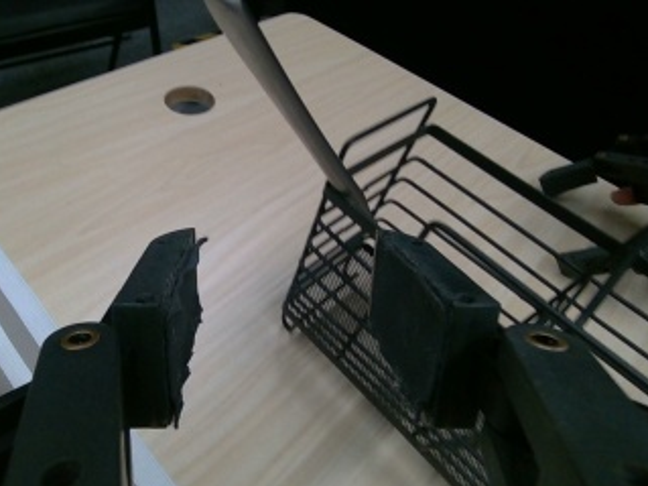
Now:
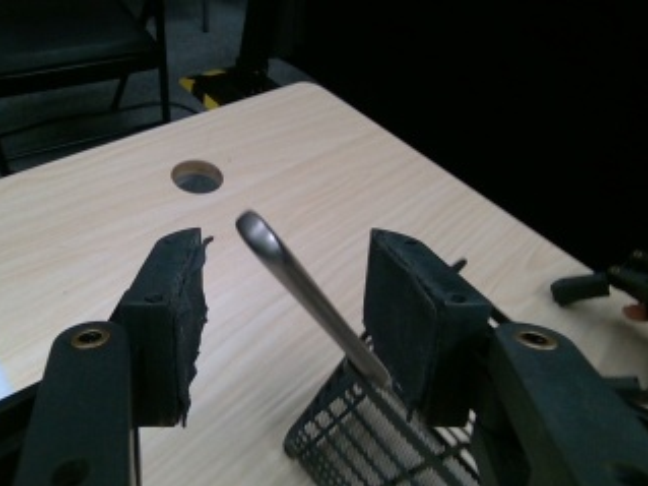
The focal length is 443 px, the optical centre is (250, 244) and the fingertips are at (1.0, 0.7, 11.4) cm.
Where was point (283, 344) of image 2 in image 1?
[279, 237]
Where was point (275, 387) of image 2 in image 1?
[273, 273]
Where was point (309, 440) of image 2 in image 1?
[312, 302]
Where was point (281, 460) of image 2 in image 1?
[280, 333]
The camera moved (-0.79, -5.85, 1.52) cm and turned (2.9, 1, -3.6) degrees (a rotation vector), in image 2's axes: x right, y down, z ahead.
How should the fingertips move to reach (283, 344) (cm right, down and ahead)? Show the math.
Match in image 1: (279, 237)
Lens distortion: small
With the camera's turn undone = (279, 237) rotated by (-2.9, -1, 3.6) degrees = (271, 261)
Parallax in y = 261 - 344 = -83 px
Pixels from centre = 261 - 244 = 17 px
Depth = (focal length * move down - pixels from centre * move ahead) / parallax = (443 * (-5.85) - 17 * 1.52) / (-83) = (-2591.55 - 25.84) / (-83) = -2617.39 / (-83) = 31.5 cm
Right of the camera = (x - centre x) * depth / focal length = (283 - 250) * 31.5 / 443 = 2.3 cm
Down from the camera = (y - centre y) * depth / focal length = (344 - 244) * 31.5 / 443 = 7.1 cm
From the fingertips = (right, down, depth) - fingertips = (2.3, 7.1, 31.5) - (1.0, 0.7, 11.4) = (1.3, 6.4, 20.1) cm
Between the fingers? no
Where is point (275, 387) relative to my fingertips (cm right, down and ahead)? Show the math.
Match in image 1: (273, 273)
Lens distortion: small
With the camera's turn undone = (273, 273) rotated by (-2.9, -1, 3.6) degrees = (263, 297)
Parallax in y = 297 - 387 = -90 px
Pixels from centre = 297 - 244 = 53 px
Depth = (focal length * move down - pixels from centre * move ahead) / parallax = (443 * (-5.85) - 53 * 1.52) / (-90) = (-2591.55 - 80.56) / (-90) = -2672.11 / (-90) = 29.7 cm
Right of the camera = (x - centre x) * depth / focal length = (275 - 250) * 29.7 / 443 = 1.7 cm
Down from the camera = (y - centre y) * depth / focal length = (387 - 244) * 29.7 / 443 = 9.6 cm
From the fingertips = (right, down, depth) - fingertips = (1.7, 9.6, 29.7) - (1.0, 0.7, 11.4) = (0.7, 8.9, 18.3) cm
Between the fingers? no
